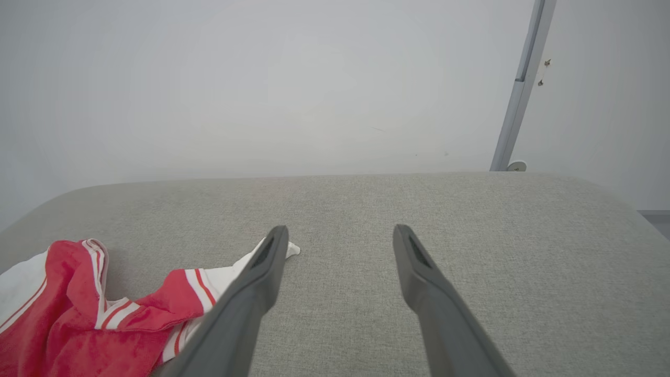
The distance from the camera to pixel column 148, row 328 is 21.8 cm.
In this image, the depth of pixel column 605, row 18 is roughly 44.6 cm.
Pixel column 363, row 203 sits 36.9 cm from the camera.
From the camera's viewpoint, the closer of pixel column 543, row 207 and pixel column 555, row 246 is pixel column 555, row 246.
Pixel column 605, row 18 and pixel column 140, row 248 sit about 87.5 cm from each other.
